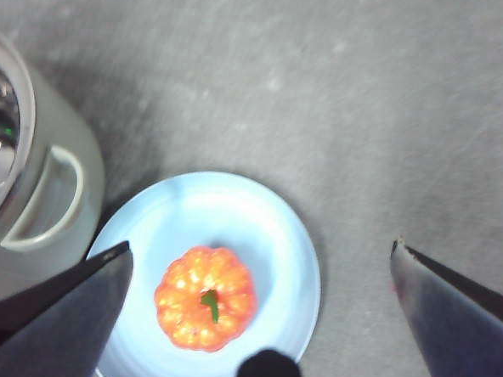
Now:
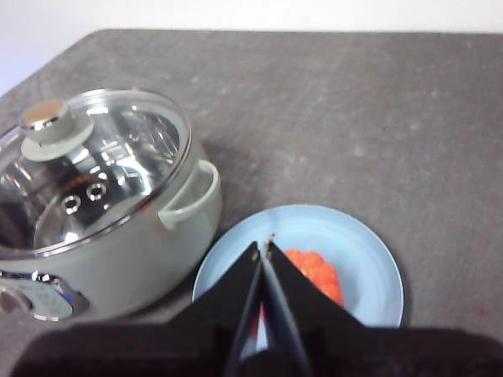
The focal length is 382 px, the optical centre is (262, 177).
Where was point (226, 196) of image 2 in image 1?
[110, 151]
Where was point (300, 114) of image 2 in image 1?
[199, 21]
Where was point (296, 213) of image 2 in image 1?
[201, 181]
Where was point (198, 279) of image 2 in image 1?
hidden
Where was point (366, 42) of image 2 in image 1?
out of view
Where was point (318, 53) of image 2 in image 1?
out of view
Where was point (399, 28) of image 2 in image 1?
out of view
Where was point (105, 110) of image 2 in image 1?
out of view
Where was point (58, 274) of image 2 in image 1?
out of view
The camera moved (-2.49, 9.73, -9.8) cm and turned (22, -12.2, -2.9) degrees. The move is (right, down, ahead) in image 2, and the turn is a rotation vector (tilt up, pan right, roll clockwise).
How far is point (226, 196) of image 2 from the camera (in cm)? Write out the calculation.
Same point in image 1: (110, 151)
Lens distortion: small
With the camera's turn undone = (110, 151) rotated by (-22, 12.2, 2.9) degrees = (192, 294)
Disparity in y = 294 − 196 = 98 px
Pixels from centre = 294 − 177 = 117 px
Depth = (focal length × move down − pixels from centre × move ahead) / disparity = (382 × 9.73 − 117 × (-9.8)) / 98 = (3716.86 − (-1146.6)) / 98 = 4863.46 / 98 = 49.6 cm
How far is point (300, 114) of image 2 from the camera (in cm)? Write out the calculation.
Same point in image 1: (199, 21)
Lens distortion: small
With the camera's turn undone = (199, 21) rotated by (-22, 12.2, 2.9) degrees = (287, 176)
Disparity in y = 176 − 114 = 62 px
Pixels from centre = 176 − 177 = -1 px
Depth = (focal length × move down − pixels from centre × move ahead) / disparity = (382 × 9.73 − (-1) × (-9.8)) / 62 = (3716.86 − 9.8) / 62 = 3707.06 / 62 = 59.8 cm
